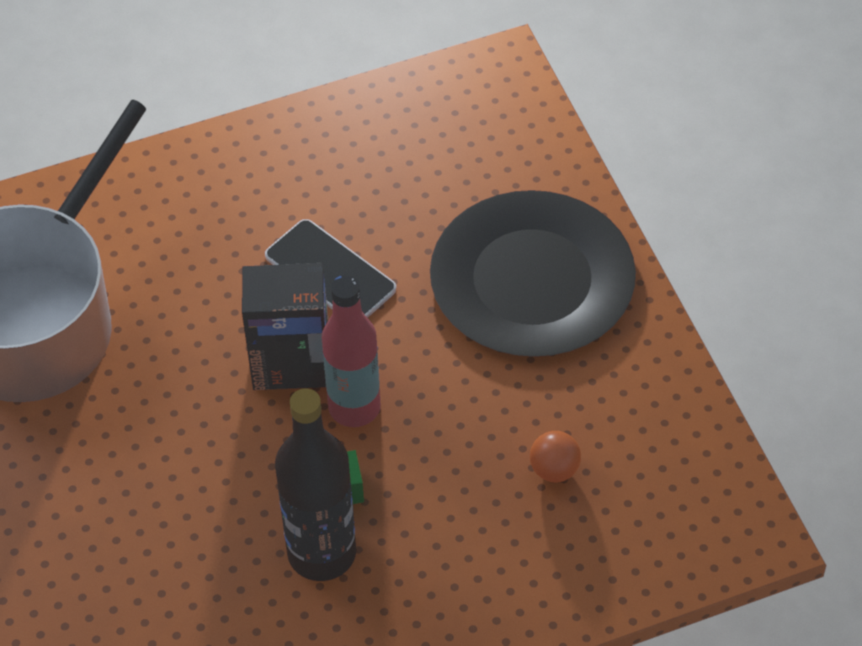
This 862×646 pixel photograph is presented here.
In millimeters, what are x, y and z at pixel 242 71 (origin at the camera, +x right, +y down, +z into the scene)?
(-311, -415, 3695)

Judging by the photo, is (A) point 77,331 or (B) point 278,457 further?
(A) point 77,331

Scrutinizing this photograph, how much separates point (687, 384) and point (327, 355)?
0.427 m

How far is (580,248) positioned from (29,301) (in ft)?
2.154

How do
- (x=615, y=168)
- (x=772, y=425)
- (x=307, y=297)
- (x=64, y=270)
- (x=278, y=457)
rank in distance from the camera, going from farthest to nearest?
(x=615, y=168)
(x=772, y=425)
(x=64, y=270)
(x=307, y=297)
(x=278, y=457)

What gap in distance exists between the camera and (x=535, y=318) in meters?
2.616

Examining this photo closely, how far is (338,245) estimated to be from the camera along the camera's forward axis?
8.780 feet

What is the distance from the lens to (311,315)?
8.038 feet

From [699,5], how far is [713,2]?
0.024m

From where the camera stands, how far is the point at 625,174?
11.679ft

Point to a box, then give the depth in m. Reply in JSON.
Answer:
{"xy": [284, 325], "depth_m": 2.464}

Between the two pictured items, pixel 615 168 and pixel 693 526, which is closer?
pixel 693 526

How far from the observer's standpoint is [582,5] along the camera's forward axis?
3769 millimetres

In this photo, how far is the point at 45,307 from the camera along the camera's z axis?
2635 millimetres

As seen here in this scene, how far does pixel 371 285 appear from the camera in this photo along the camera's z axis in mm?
2641

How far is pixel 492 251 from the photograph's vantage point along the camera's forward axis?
2.672 m

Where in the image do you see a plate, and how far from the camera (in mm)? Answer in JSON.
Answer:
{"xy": [532, 272], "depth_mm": 2654}

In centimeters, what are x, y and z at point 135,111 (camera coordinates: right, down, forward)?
(-34.6, -24.8, 262.6)
